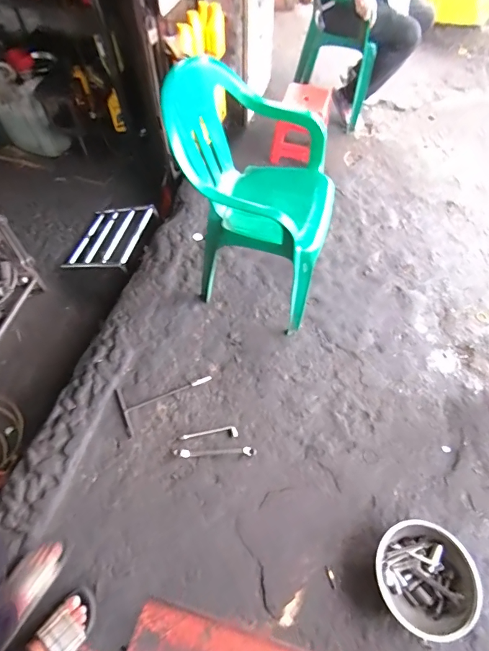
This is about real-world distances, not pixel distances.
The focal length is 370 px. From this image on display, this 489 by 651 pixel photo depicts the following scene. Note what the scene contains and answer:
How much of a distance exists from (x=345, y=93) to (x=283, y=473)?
205.8cm

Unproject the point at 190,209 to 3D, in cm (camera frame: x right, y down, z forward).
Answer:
(-26.5, -56.9, 183.2)

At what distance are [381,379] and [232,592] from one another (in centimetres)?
85.0

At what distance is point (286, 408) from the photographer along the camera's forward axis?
4.382 ft

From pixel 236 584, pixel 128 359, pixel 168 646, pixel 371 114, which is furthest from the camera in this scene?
pixel 371 114

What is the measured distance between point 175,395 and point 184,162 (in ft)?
2.575

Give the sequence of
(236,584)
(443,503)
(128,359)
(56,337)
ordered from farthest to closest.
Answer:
(56,337) > (128,359) > (443,503) > (236,584)

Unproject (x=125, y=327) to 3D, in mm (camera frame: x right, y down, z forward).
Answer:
(-464, 8, 1464)

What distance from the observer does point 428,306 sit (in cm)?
157.3

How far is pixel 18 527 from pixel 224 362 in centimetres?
81.0

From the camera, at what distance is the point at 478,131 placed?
218.6 centimetres

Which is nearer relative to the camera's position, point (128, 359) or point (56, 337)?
point (128, 359)

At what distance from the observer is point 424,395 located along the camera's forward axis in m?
1.368

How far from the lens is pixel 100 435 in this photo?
1.259 metres

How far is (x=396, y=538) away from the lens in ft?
3.569

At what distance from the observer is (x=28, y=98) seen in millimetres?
1918

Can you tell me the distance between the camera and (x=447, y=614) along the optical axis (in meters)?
0.998

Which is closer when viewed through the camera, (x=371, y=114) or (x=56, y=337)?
(x=56, y=337)

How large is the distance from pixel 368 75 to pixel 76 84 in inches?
60.49

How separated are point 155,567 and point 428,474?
35.45 inches

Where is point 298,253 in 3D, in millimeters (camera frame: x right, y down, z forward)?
(165, -223, 1154)

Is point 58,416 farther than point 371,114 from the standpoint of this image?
No

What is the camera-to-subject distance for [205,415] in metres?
1.317
